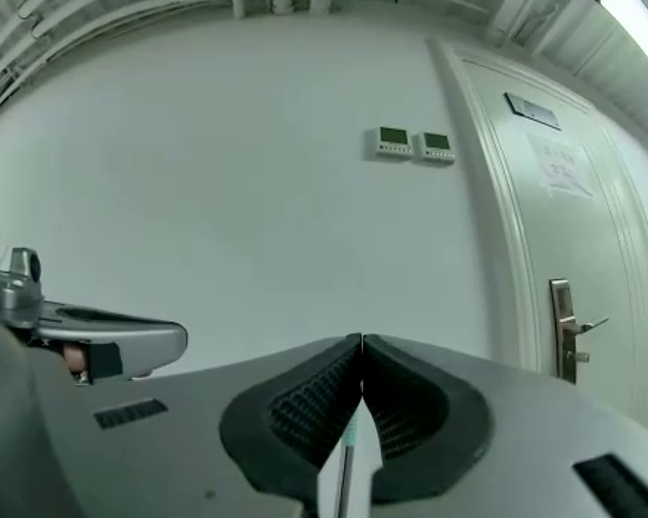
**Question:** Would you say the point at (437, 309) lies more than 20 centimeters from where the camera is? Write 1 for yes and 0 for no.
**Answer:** 1

